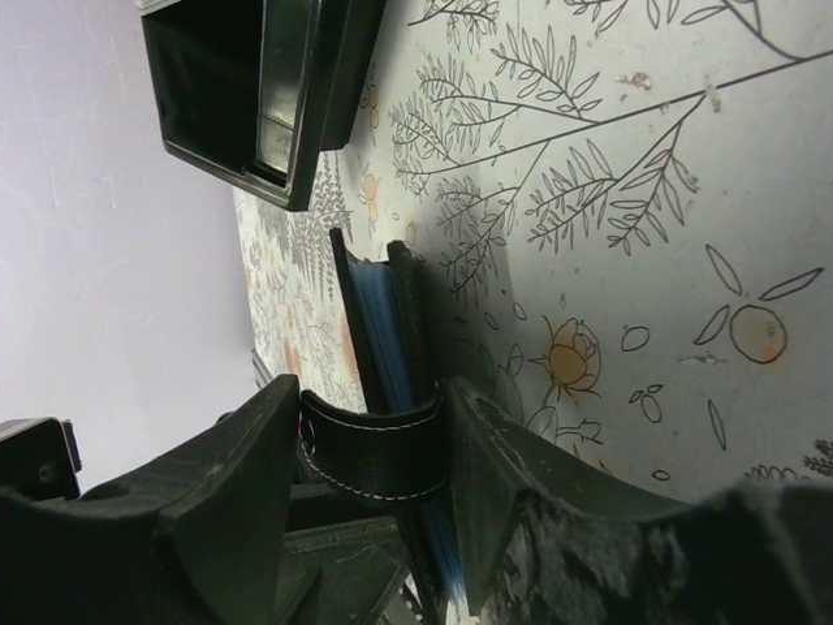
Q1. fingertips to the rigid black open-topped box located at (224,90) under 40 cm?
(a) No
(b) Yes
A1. b

